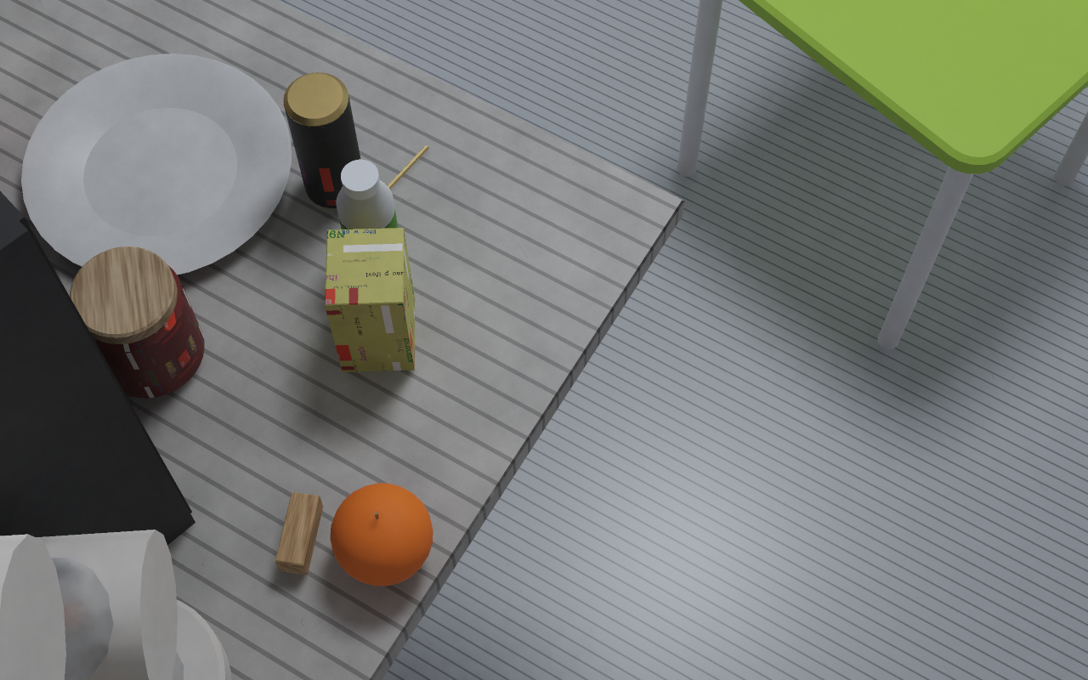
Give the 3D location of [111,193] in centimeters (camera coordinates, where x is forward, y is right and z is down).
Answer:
(137.2, -38.1, -12.9)

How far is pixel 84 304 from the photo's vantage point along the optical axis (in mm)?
1200

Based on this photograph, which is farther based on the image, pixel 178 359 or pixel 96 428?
pixel 178 359

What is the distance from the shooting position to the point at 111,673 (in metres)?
0.957

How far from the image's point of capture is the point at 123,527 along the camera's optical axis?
1.152m

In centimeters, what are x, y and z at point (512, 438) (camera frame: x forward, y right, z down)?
(126.9, -2.6, 8.0)

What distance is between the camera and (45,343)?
3.018ft

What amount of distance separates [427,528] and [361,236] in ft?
0.766

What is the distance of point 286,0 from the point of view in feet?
7.760

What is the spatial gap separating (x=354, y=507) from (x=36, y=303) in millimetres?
351

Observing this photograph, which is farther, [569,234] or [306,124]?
[569,234]

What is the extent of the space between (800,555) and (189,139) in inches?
38.06

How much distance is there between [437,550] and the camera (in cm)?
122.5

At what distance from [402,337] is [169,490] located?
21.7 centimetres

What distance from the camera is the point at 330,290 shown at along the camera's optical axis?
1.196 metres

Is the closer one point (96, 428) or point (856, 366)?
point (96, 428)

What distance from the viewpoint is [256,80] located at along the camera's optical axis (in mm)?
1432
